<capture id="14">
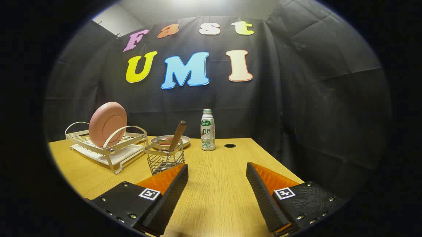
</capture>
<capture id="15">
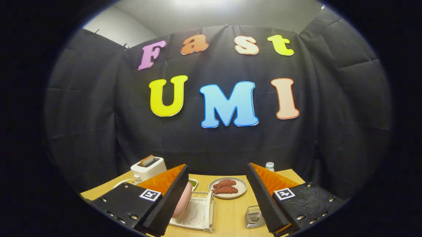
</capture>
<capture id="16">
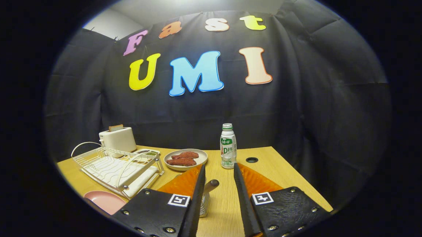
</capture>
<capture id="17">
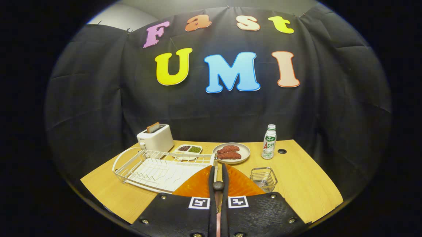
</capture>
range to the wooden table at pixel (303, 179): 0.302 m
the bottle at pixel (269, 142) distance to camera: 0.495 m
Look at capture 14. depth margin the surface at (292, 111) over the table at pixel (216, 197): 0.424 m
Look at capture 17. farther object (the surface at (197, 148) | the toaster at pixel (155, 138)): the surface at (197, 148)
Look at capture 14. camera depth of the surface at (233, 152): 0.456 m
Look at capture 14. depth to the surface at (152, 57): 0.763 m
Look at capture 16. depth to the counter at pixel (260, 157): 0.495 m
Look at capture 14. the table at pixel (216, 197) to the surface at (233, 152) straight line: 0.297 m
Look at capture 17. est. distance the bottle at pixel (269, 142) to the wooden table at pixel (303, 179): 0.263 m
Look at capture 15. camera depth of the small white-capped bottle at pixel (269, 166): 0.427 m
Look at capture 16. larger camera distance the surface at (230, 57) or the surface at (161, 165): the surface at (230, 57)
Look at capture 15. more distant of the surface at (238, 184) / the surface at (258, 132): the surface at (258, 132)
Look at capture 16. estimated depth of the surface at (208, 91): 0.661 m
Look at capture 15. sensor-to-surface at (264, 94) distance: 0.662 m
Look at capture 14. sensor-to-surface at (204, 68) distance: 0.739 m
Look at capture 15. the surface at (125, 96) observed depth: 0.820 m
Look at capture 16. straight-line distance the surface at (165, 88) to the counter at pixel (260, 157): 0.701 m
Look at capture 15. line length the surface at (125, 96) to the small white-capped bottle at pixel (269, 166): 1.157 m
